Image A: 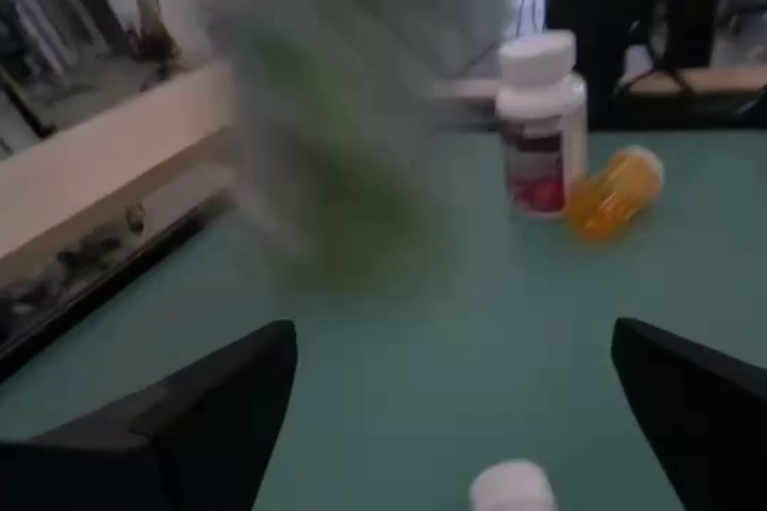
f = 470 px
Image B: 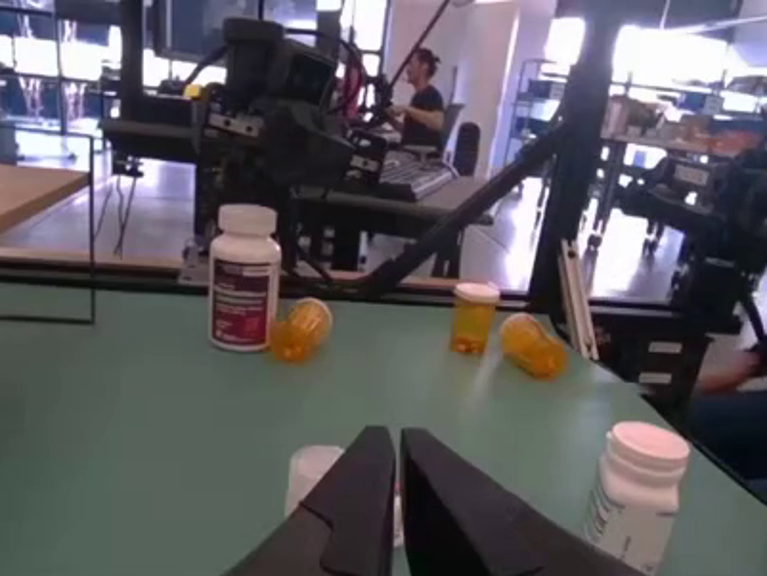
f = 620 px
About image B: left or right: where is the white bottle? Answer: left
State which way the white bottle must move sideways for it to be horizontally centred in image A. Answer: left
